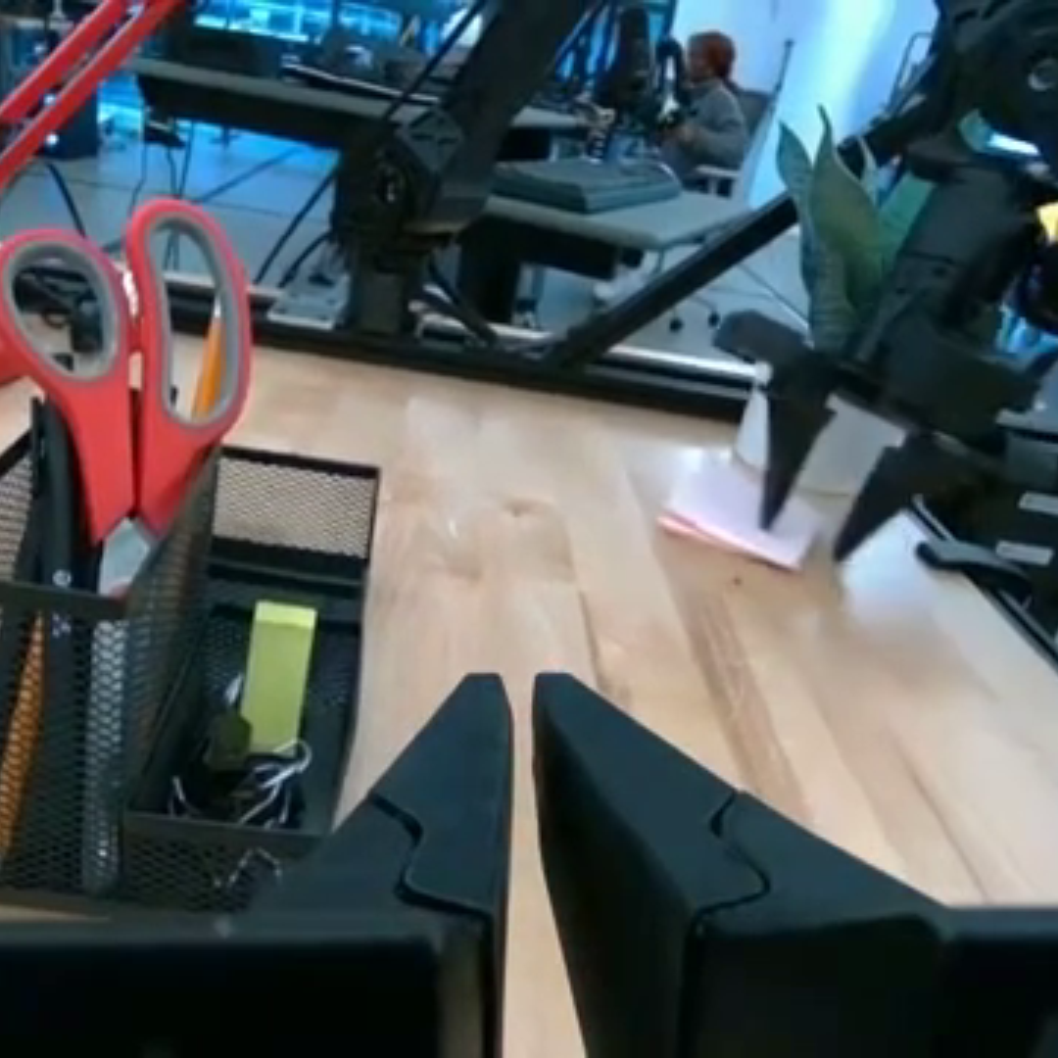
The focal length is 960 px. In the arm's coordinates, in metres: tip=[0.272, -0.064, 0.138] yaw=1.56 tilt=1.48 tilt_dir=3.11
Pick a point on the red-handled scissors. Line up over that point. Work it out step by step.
Red-handled scissors: pixel (124, 327)
Where the gripper would land: below the image
Gap right in the image ≈ -0.093 m
Gap up in the image ≈ 0.174 m
Image right, in the arm's axes = (cos(yaw), sin(yaw)) = (cos(1.56), sin(1.56)) = (0.011, 1.000)
Image up, in the arm's axes = (-sin(yaw), cos(yaw)) = (-1.000, 0.011)
Move = gap right · image right + gap up · image up = -0.093 · (0.011, 1.000) + 0.174 · (-1.000, 0.011) = (-0.175, -0.091) m
New position = tip + move = (0.272, -0.064) + (-0.175, -0.091) = (0.097, -0.155) m
Length of the move = √((-0.175)² + (-0.091)²) = 0.197 m
Lined up before the move (within 0.02 m)? 0.197 ≥ 0.02, so no
